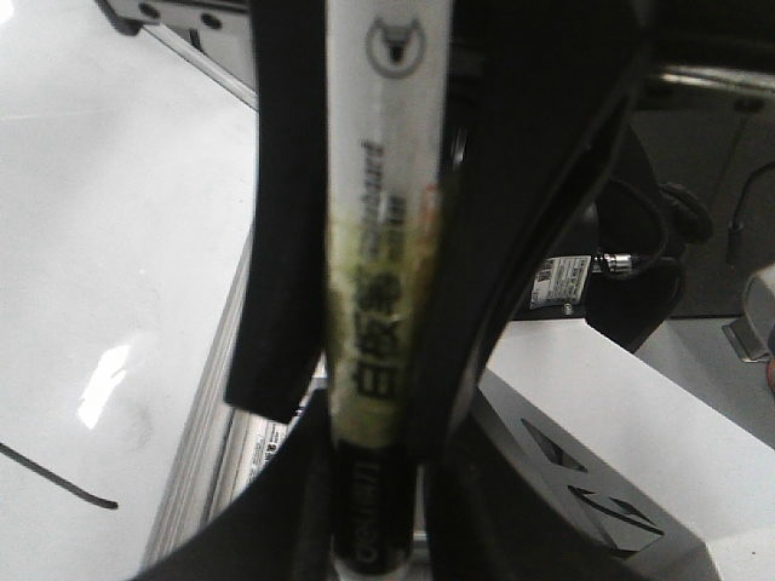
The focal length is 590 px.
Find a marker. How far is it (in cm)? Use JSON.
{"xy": [385, 45], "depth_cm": 6.9}
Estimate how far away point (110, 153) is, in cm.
33.3
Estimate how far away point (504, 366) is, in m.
0.444
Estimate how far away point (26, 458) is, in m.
0.212
